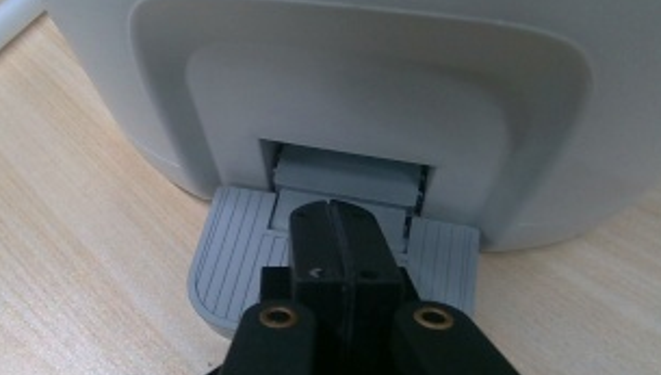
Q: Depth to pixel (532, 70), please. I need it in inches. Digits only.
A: 2.8
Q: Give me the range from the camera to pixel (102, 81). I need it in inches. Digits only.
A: 4.0
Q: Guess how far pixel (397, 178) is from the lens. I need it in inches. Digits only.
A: 4.6
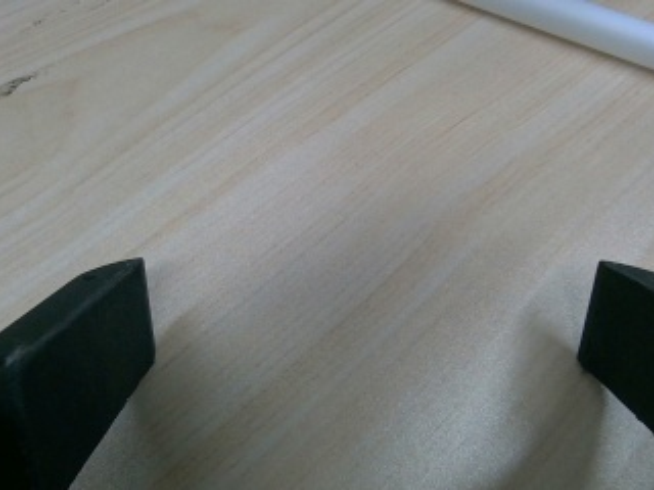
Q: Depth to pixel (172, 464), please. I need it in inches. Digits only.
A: 3.5
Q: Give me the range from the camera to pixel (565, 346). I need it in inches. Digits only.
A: 3.9
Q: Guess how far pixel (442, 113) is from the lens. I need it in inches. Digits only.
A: 5.1
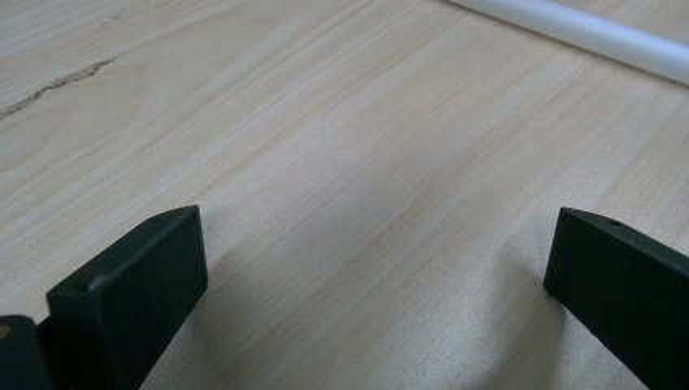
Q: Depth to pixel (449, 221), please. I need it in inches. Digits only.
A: 4.2
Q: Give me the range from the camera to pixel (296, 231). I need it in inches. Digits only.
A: 4.1
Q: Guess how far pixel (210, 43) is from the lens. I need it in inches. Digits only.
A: 5.5
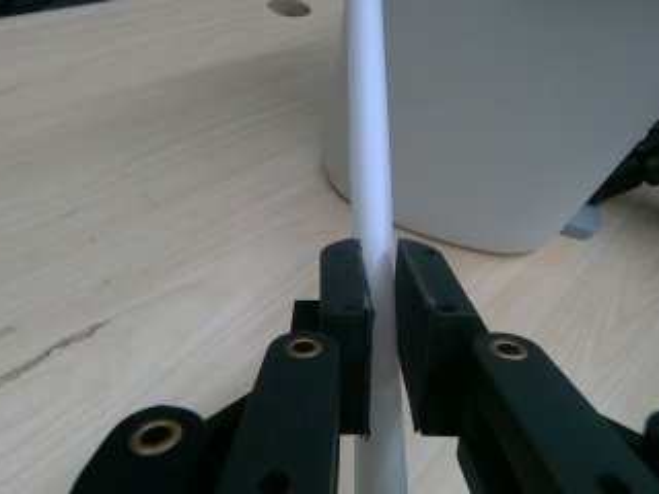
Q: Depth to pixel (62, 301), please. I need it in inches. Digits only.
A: 9.2
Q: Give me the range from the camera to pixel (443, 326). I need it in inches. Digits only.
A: 3.0
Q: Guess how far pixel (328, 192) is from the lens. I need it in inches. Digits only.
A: 12.5
